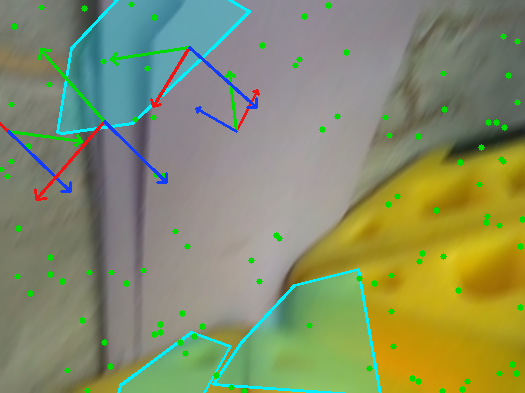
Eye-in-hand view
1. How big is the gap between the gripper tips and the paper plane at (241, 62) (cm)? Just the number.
4.5
